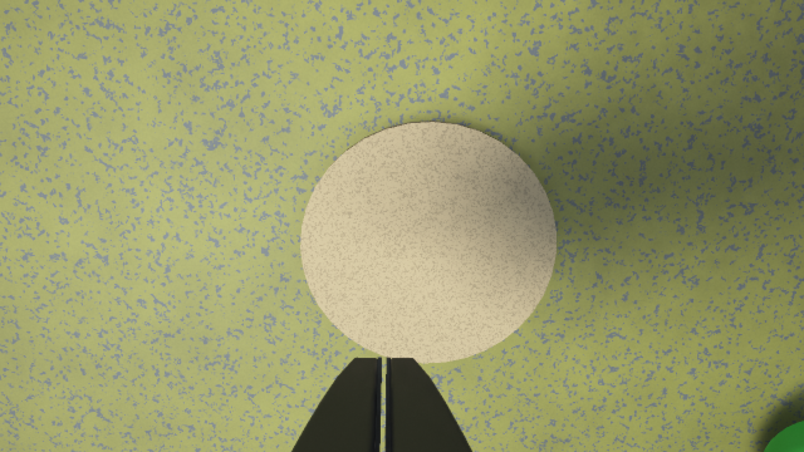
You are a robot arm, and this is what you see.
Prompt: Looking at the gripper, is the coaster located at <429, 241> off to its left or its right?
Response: right

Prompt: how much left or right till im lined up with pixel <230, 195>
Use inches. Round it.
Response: 2 in left

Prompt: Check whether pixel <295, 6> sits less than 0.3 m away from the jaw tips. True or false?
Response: true

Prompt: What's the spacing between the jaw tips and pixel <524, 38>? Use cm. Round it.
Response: 12 cm

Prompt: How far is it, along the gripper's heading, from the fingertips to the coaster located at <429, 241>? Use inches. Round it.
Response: 3 in

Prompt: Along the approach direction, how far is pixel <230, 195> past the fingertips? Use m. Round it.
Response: 0.09 m

